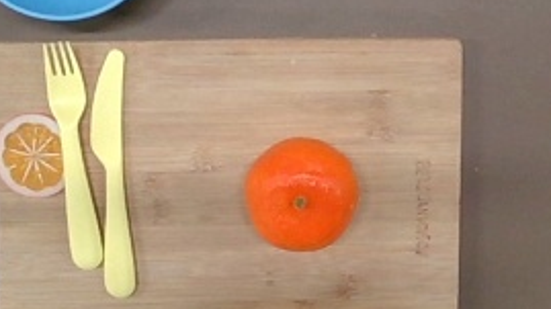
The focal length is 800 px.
The orange at x=304, y=189 remains still. In the picture, must the wooden cutting board at x=226, y=301 travel down or up to get to it?
A) down
B) up
-> B)
Hey, quick question: would the orange at x=304, y=189 be too wide for the gripper if the fingers open to 5 centimeters?
A) Yes
B) No
-> A)
